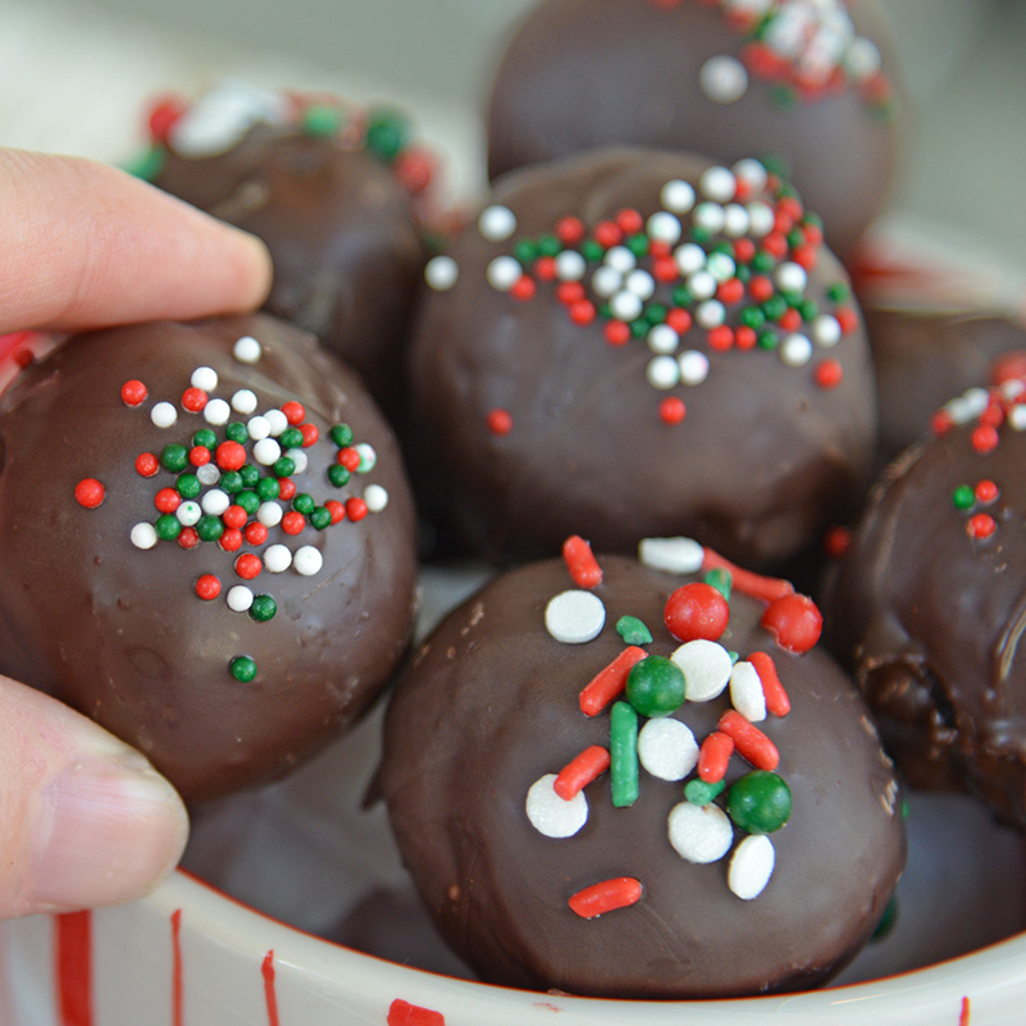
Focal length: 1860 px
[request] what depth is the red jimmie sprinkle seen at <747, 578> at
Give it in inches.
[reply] 5.2 in
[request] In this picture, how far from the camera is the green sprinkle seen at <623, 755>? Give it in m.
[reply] 0.118 m
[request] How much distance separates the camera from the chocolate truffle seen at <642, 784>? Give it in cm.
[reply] 11.9 cm
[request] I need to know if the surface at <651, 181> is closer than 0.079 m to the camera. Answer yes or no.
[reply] no
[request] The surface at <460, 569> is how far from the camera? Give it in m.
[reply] 0.166 m
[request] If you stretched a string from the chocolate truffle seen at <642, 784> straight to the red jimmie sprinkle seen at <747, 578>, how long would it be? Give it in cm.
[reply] 2.0 cm
